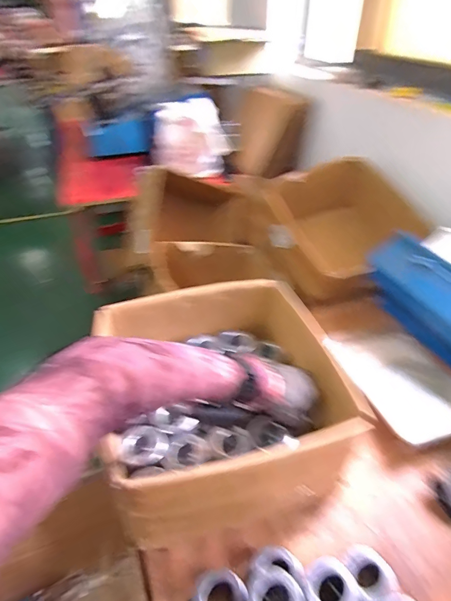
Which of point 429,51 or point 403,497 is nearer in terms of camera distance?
point 403,497

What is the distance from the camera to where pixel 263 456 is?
44.1 centimetres

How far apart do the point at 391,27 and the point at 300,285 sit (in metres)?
0.925

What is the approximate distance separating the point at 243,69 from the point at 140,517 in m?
1.720

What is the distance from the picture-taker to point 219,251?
1.186m

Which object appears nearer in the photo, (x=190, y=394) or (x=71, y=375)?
(x=71, y=375)

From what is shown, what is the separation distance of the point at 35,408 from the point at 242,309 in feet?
1.524

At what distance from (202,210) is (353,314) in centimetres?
64.8

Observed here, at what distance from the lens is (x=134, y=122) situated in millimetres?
1530

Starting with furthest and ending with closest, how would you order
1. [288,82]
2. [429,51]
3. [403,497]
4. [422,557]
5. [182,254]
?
[288,82] → [429,51] → [182,254] → [403,497] → [422,557]

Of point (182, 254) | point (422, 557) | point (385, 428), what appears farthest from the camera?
point (182, 254)

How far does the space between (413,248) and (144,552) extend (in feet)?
2.267

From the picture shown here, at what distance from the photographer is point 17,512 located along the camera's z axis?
23.9cm

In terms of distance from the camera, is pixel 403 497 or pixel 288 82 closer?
pixel 403 497

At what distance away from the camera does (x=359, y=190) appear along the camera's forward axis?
1.095 m

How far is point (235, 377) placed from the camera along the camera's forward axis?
440 millimetres

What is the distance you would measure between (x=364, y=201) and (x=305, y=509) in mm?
847

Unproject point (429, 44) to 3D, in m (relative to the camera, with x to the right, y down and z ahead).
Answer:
(0.666, -0.835, 1.274)

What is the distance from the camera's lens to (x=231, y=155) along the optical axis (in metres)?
1.548

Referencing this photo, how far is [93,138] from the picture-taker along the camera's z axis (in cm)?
165.7

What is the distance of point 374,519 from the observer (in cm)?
55.5

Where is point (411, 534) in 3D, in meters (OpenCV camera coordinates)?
(0.259, 0.327, 0.545)

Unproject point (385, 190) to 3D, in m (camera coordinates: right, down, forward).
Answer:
(0.445, -0.305, 1.083)
